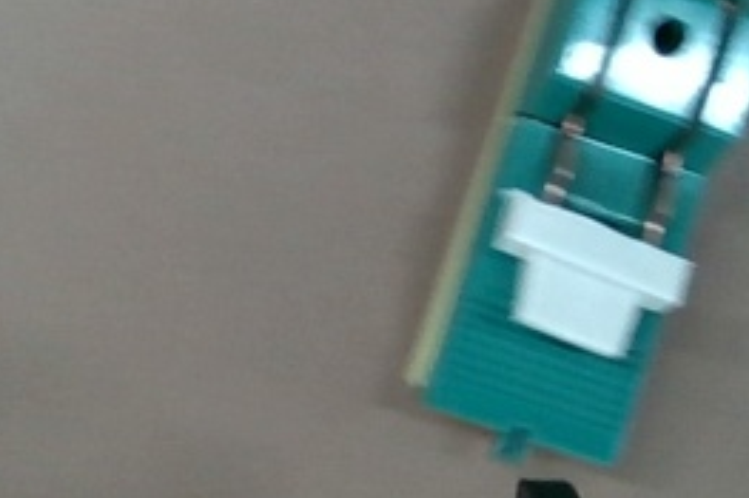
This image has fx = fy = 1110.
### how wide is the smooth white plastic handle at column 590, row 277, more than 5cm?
no

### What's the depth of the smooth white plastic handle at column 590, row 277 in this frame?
22.5cm

